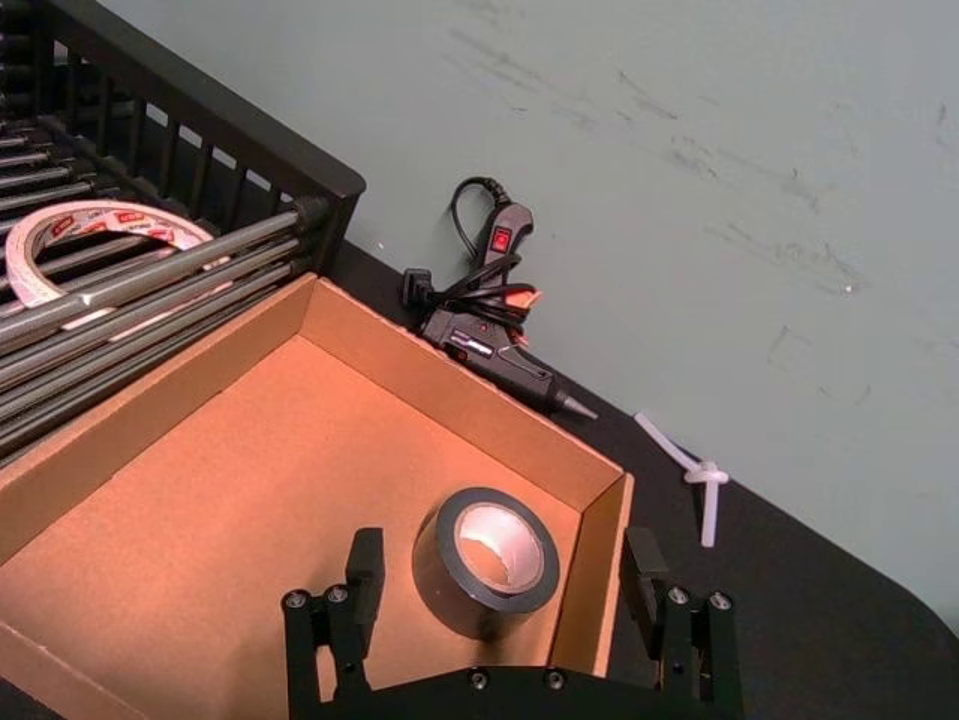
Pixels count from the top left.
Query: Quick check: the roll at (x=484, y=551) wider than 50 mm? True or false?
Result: True
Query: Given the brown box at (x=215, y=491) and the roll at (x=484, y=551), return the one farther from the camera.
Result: The roll
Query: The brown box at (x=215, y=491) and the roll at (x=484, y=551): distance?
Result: 12.3 cm
